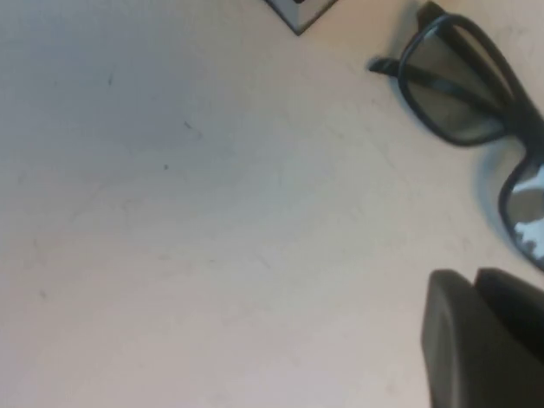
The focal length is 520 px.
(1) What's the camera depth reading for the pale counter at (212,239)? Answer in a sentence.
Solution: That's 27.9 cm.
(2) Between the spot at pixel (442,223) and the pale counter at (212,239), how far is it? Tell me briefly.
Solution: 12.1 cm
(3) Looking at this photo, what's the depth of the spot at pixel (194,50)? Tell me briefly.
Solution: Roughly 28.0 cm from the viewpoint.
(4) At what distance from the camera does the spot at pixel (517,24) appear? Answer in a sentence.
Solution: It's roughly 27.6 cm from the lens.
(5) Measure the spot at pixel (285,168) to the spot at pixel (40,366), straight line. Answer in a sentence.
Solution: That's roughly 16.7 cm.
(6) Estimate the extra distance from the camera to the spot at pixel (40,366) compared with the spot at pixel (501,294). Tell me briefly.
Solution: Approximately 17.7 cm.
